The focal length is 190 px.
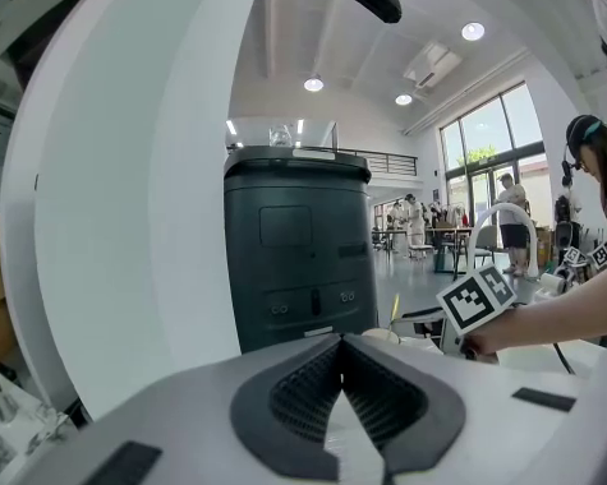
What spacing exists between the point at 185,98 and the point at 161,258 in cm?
18.2

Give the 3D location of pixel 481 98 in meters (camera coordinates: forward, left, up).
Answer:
(2.822, -4.173, 3.633)

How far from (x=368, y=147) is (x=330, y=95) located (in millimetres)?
1968

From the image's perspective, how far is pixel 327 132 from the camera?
5.539m

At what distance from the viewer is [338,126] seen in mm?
5212

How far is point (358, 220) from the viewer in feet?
2.148

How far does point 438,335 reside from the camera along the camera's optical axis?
0.233m

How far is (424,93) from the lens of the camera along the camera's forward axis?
4072 mm

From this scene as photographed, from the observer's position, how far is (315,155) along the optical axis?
0.535m

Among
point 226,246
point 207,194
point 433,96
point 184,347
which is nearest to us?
point 184,347

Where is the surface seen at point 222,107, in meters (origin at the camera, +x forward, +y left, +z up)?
(0.325, 0.164, 0.258)

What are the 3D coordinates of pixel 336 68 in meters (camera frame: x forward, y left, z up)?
(4.018, -0.694, 4.628)

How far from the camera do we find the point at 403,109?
16.681 feet

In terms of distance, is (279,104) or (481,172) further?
(279,104)

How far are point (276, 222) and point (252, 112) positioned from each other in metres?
5.824

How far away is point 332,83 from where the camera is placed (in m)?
4.593

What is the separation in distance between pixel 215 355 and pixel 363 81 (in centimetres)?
645.9

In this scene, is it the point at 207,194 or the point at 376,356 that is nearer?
the point at 376,356

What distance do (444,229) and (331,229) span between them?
309.6cm

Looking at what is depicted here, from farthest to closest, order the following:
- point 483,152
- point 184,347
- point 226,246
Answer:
point 483,152 → point 226,246 → point 184,347

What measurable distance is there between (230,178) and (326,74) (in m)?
5.812

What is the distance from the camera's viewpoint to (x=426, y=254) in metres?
3.432

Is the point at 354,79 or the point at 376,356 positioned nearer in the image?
the point at 376,356
